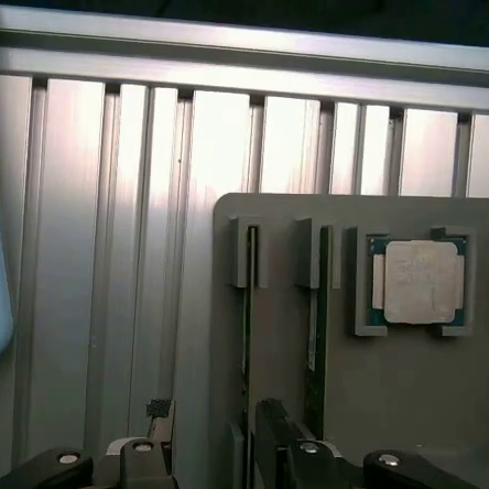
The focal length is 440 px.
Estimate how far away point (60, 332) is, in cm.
23.7
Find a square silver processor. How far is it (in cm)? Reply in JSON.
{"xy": [424, 270], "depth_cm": 22.5}
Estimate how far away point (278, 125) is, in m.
0.241
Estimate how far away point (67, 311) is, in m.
0.237
